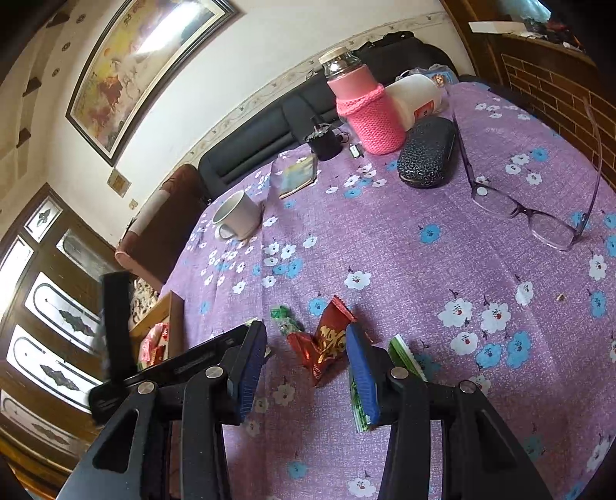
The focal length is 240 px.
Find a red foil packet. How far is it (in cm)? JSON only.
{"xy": [317, 351], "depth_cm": 18.6}
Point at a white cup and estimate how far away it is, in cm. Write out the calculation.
Pixel: (238, 215)
Endpoints: (219, 236), (253, 202)
Span in pixels = sqrt((253 - 219)**2 + (236 - 202)**2) = 48 px
Physical span ~ 8.8 cm
Distance = focal length * physical span / span in pixels = 240 * 8.8 / 48 = 44.0 cm
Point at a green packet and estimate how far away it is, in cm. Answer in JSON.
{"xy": [399, 351], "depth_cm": 14.8}
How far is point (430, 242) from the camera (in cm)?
20.4
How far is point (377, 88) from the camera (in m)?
0.26
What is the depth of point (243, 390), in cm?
7.2
